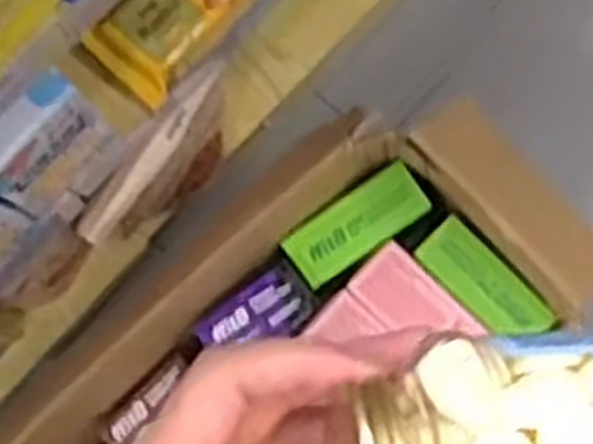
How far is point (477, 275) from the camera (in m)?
1.14
